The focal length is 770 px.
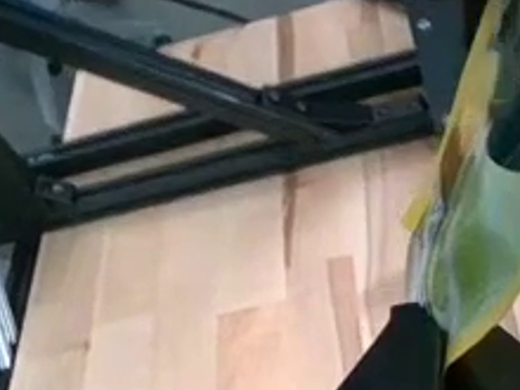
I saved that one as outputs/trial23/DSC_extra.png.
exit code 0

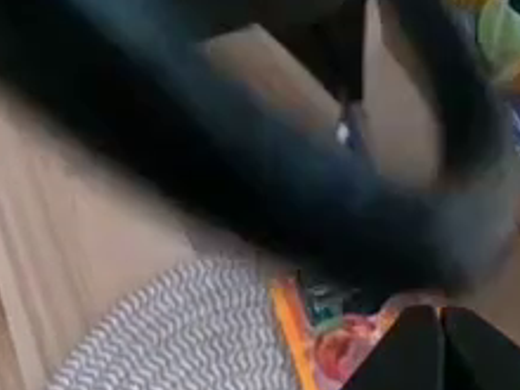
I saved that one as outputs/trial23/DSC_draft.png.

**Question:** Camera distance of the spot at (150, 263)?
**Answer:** 358mm

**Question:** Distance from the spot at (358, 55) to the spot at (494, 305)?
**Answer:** 129mm

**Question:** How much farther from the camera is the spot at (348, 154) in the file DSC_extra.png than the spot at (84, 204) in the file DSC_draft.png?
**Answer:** 149mm

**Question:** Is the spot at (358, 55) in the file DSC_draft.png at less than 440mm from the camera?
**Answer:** yes

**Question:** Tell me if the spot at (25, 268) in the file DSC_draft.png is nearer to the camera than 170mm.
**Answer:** no

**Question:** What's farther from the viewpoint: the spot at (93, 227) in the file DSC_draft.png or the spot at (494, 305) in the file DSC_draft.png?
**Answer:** the spot at (93, 227) in the file DSC_draft.png

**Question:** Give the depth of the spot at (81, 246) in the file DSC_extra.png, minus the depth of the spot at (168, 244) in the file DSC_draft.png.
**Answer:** 208mm

